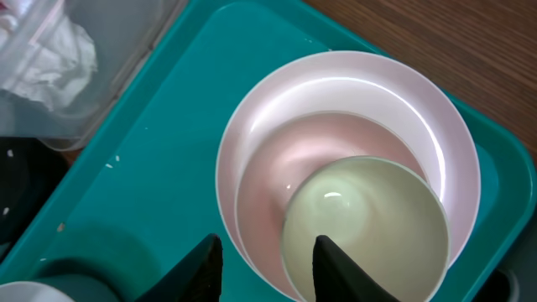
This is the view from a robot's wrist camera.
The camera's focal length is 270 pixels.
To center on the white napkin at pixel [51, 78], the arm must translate left.
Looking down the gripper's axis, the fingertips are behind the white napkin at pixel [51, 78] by 150 mm.
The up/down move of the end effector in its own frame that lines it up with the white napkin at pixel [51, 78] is 33 mm up.
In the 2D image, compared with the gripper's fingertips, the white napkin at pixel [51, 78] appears higher.
